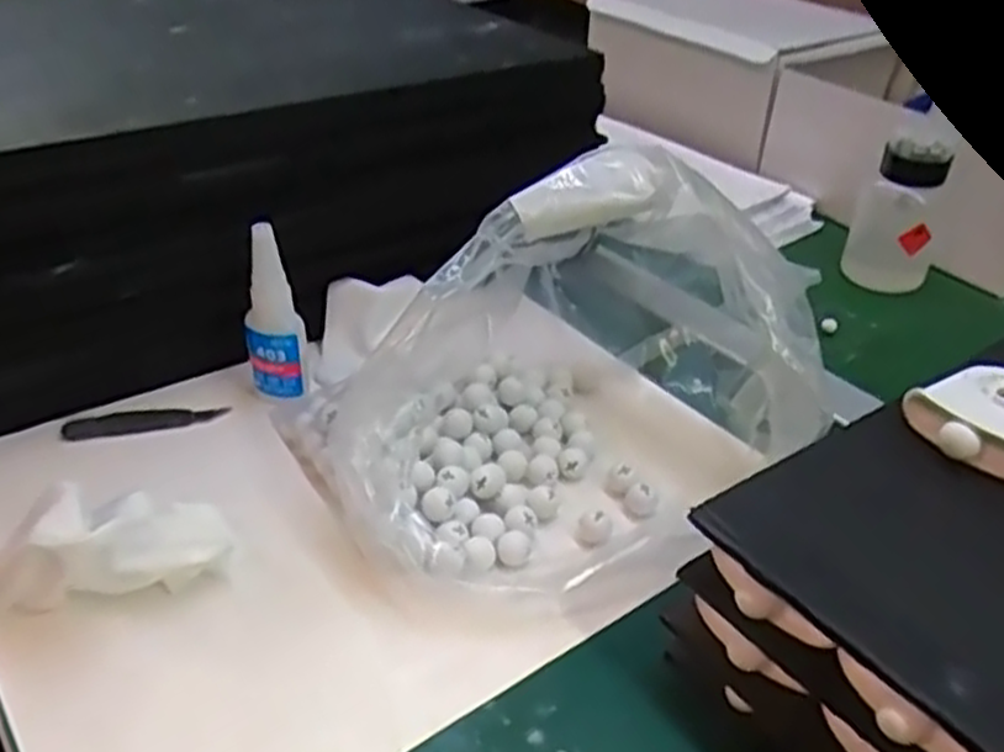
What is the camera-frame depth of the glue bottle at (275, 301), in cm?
49.8
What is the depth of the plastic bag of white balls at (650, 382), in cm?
44.9
